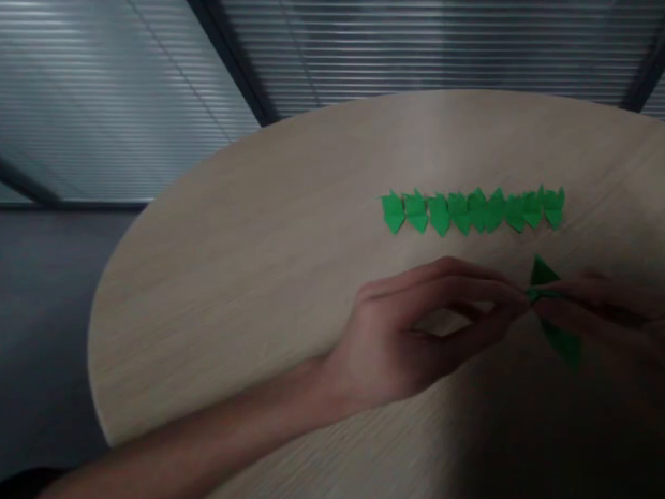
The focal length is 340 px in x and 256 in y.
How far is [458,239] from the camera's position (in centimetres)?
35.6

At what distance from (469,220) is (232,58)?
0.94 m

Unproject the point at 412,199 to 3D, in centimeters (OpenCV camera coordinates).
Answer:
(9.0, -7.6, 38.4)

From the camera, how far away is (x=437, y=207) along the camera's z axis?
37.7 centimetres

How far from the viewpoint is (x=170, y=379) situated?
13.08 inches

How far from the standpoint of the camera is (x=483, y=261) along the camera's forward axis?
33.4cm

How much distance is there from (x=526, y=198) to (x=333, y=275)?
244mm

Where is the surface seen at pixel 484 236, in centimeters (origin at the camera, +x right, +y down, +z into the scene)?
(16.5, -1.5, 35.0)

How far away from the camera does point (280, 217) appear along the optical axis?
43.6 cm

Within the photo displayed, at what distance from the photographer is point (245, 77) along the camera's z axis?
997 millimetres

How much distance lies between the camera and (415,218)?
15.07 inches

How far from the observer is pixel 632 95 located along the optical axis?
67.6 centimetres

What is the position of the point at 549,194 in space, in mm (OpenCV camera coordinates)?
(249, -81, 336)

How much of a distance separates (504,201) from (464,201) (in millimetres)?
49

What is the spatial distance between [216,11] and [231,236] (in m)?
0.87

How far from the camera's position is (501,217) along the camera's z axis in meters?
0.35
